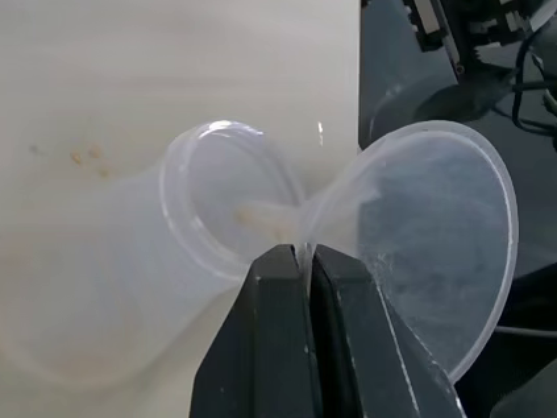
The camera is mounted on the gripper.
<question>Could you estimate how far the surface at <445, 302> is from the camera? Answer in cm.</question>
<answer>13.2 cm.</answer>
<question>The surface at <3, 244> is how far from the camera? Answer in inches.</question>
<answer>8.7 in.</answer>
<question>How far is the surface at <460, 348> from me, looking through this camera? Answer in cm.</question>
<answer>12.9 cm.</answer>
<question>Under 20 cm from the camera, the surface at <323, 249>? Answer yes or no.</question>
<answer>Yes.</answer>
